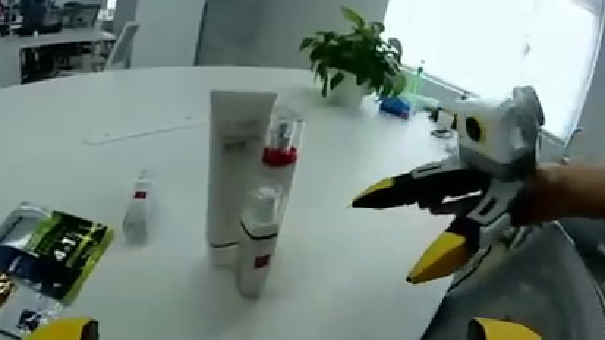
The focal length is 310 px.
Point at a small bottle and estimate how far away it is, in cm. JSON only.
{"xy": [260, 213], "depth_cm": 25.1}
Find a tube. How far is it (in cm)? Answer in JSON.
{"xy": [240, 115], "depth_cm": 24.7}
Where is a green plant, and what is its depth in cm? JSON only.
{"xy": [361, 53], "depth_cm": 95.7}
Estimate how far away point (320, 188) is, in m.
0.525
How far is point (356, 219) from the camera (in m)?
0.465
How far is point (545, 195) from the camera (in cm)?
21.9
